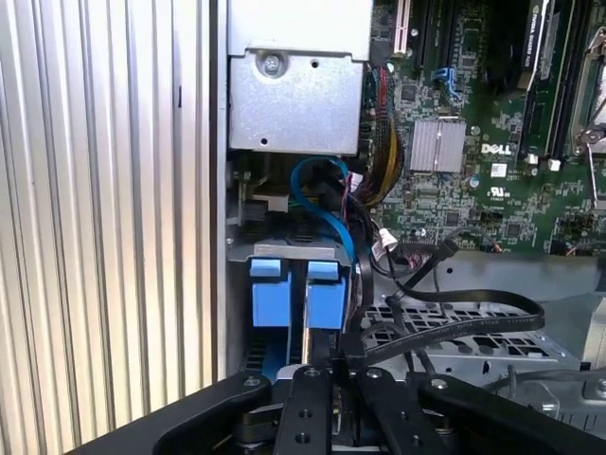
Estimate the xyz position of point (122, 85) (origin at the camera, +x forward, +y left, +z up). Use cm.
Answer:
(33.4, 16.3, 13.1)

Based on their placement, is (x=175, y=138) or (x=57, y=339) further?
(x=57, y=339)

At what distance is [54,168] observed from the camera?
345 millimetres

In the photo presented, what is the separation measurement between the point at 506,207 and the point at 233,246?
0.837ft

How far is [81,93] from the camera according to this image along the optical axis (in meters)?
0.334

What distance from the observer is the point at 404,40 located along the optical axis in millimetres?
293

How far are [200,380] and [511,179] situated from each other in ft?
1.200

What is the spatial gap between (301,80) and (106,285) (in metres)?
0.303

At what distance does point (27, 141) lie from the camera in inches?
13.39

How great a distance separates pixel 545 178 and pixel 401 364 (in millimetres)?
210

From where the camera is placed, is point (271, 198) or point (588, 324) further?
point (588, 324)

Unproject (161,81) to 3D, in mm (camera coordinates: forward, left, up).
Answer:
(335, 128, 136)

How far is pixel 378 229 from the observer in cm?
33.5

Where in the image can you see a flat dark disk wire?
(454, 323)

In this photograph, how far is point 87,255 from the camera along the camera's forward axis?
0.363m

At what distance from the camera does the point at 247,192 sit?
0.734 feet

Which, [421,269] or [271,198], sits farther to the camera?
[421,269]

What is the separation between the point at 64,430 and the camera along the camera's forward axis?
407mm

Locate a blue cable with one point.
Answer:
[326, 217]
